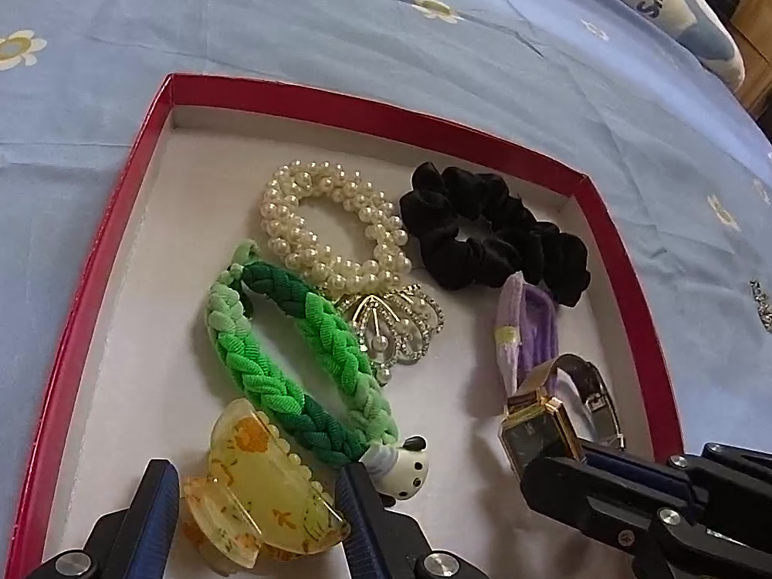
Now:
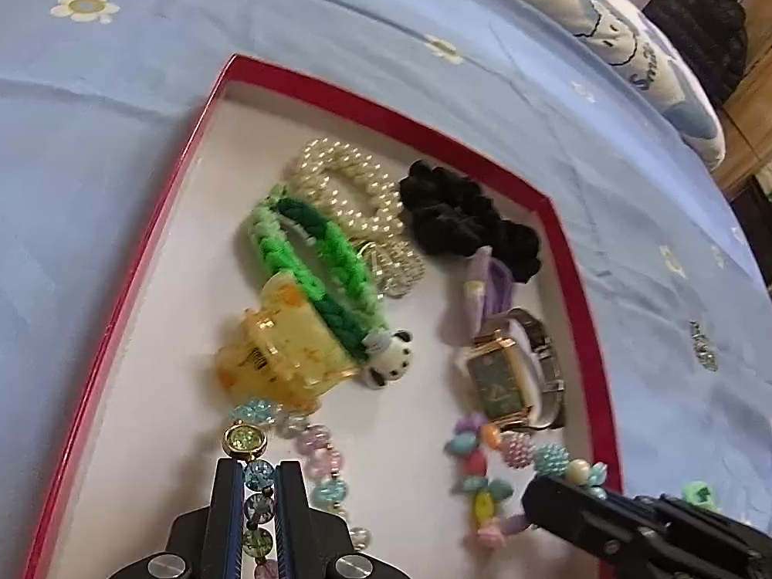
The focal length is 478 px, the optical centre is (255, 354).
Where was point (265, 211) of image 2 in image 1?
[223, 292]
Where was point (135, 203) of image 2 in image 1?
[67, 302]
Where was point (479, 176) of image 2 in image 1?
[500, 166]
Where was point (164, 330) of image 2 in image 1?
[111, 474]
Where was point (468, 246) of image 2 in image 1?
[495, 275]
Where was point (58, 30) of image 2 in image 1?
out of view
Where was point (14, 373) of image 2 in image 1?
out of view
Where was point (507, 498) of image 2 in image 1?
out of view
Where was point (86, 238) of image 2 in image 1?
[15, 361]
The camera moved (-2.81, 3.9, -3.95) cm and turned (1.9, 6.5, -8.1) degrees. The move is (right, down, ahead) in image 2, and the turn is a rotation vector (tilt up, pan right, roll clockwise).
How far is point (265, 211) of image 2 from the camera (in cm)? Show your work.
Same point in image 1: (223, 292)
Lens distortion: small
Corrected for the turn = (223, 292) rotated by (-1.9, -6.5, 8.1) degrees = (176, 300)
Shift in x = 176 - 265 = -89 px
Pixels from centre = 176 - 255 = -79 px
Depth = (focal length · move right - pixels from centre · move ahead) / shift = (478 · (-2.81) - (-79) · (-3.95)) / (-89) = (-1343.18 - 312.05) / (-89) = -1655.23 / (-89) = 18.6 cm
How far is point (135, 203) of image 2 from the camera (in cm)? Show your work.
Same point in image 1: (67, 302)
Lens distortion: too large to triangulate
Depth ≈ 18.3 cm
